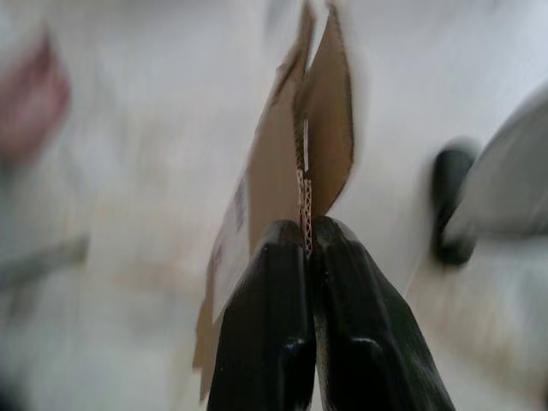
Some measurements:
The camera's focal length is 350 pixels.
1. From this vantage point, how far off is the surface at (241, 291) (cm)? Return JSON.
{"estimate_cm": 6.9}
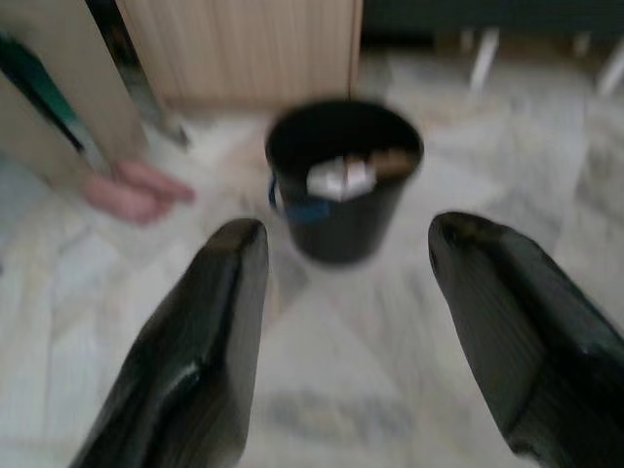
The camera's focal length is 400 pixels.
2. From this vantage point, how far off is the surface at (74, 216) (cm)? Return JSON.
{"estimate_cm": 96.0}
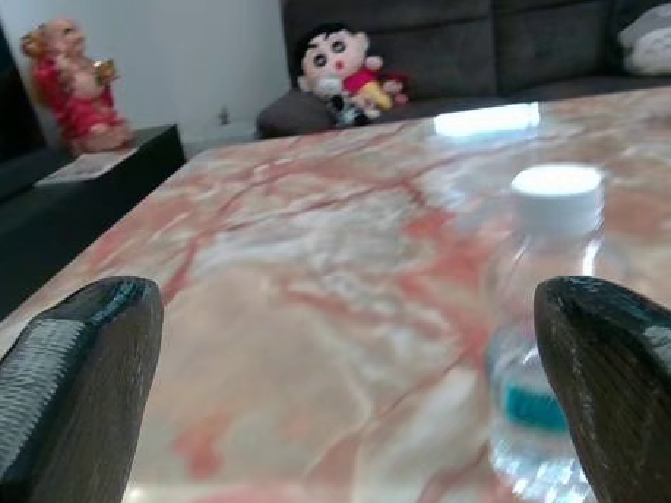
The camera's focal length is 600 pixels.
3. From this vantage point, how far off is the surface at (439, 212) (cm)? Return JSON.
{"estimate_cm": 55.2}
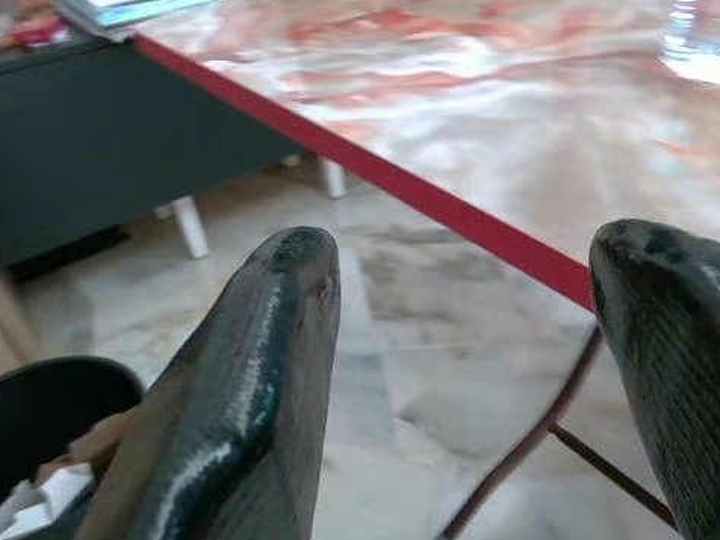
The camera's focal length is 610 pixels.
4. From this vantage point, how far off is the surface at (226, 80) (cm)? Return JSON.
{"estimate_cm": 38.7}
